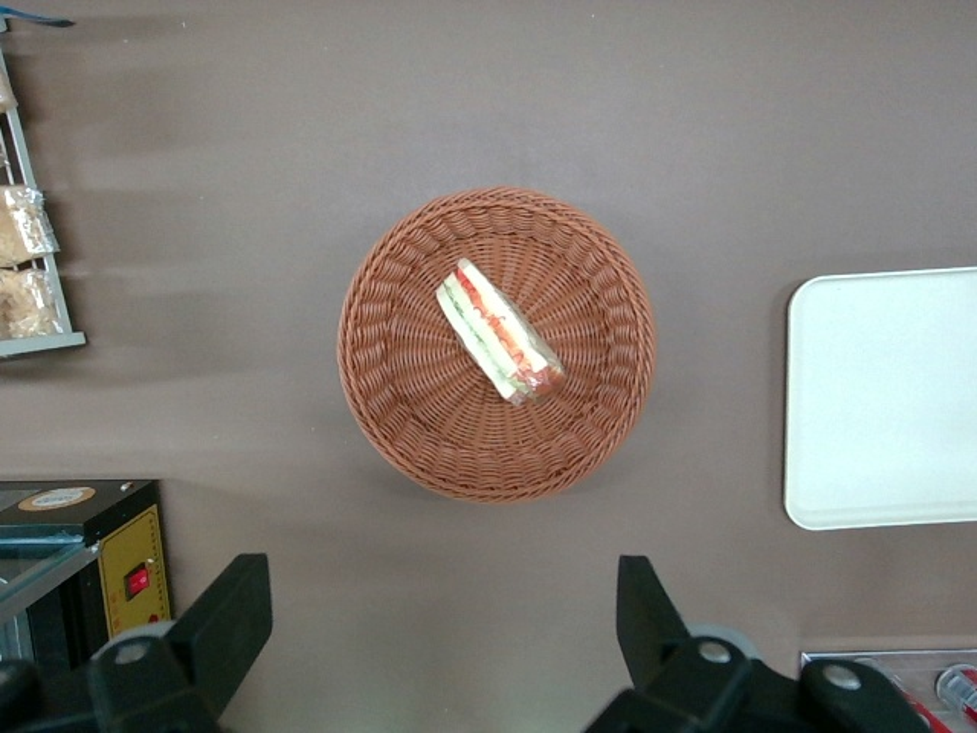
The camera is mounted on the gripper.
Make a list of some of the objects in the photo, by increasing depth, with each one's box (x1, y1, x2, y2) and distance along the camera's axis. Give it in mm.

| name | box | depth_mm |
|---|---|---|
| plastic-wrapped bread | [437, 258, 565, 405] | 480 |
| black yellow toaster machine | [0, 480, 171, 675] | 511 |
| plastic-wrapped bread | [0, 185, 56, 267] | 543 |
| plastic-wrapped bread | [0, 269, 66, 339] | 552 |
| brown wicker basket | [339, 188, 655, 502] | 600 |
| white rectangular tray | [785, 267, 977, 530] | 609 |
| white rectangular tray | [800, 649, 977, 733] | 649 |

